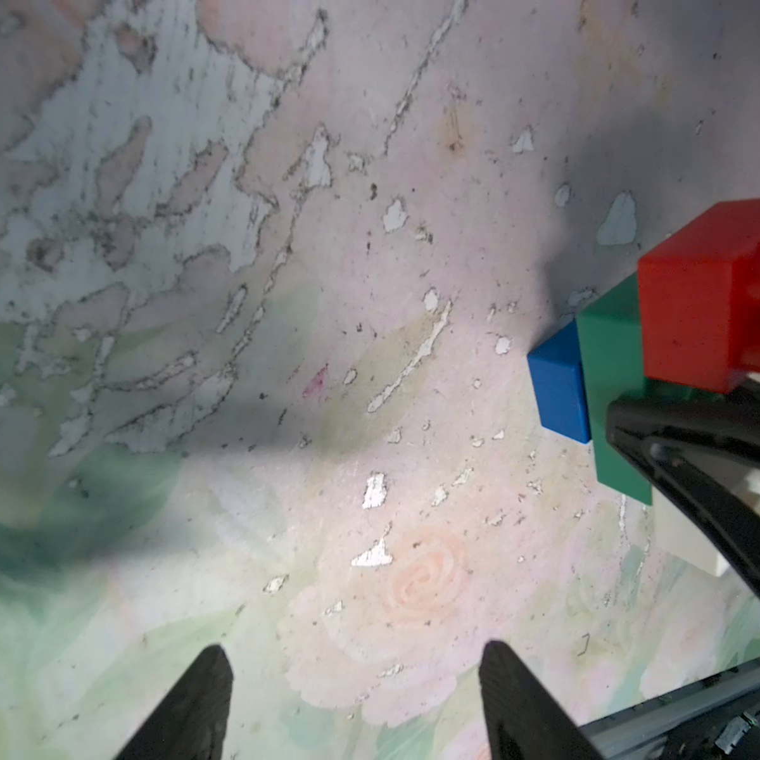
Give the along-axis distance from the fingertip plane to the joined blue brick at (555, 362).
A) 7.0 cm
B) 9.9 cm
A

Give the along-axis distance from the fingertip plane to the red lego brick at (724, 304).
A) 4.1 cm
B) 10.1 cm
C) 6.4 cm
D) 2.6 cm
D

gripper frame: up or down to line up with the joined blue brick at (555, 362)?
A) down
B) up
B

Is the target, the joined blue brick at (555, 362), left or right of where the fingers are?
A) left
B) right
B

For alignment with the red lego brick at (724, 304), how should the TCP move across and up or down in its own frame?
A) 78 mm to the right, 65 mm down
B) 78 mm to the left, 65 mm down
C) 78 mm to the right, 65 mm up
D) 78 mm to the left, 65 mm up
C

